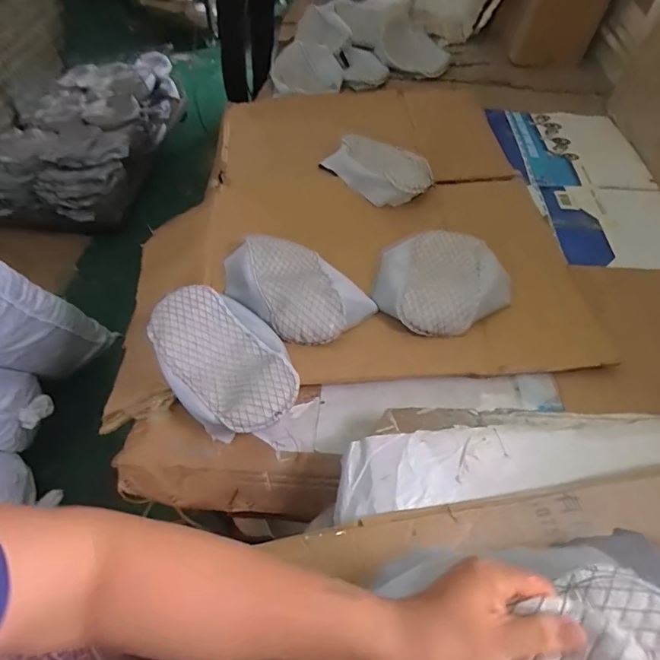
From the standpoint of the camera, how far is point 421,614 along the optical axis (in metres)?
0.309

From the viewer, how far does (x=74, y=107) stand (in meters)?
2.162

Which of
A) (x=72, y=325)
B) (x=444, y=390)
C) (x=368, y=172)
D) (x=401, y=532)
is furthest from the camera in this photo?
(x=72, y=325)

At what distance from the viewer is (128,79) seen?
2344mm

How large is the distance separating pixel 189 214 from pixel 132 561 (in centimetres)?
105.4

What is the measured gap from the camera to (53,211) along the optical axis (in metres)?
2.025

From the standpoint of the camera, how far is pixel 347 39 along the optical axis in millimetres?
1792

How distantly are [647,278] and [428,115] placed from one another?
2.877ft

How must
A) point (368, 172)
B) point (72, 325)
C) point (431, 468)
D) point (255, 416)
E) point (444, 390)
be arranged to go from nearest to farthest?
point (431, 468)
point (255, 416)
point (444, 390)
point (368, 172)
point (72, 325)

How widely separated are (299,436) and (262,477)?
90 mm

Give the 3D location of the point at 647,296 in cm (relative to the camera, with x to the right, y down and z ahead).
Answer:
(68.8, -7.3, 101.9)

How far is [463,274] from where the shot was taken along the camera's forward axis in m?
0.899

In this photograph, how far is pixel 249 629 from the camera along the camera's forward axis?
12.22 inches

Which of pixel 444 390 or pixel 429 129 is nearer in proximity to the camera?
pixel 444 390

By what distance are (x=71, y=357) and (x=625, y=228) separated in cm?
176.2

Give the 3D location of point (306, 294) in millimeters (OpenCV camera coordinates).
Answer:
(-45, -68, 910)

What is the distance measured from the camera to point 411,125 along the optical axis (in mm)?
1595

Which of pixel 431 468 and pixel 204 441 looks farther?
pixel 204 441

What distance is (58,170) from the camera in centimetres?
190.8

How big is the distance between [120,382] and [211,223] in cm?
45.3

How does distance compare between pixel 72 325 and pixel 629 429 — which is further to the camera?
pixel 72 325

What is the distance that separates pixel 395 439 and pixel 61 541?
485 mm

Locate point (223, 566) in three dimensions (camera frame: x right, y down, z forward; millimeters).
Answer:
(-73, 162, 322)
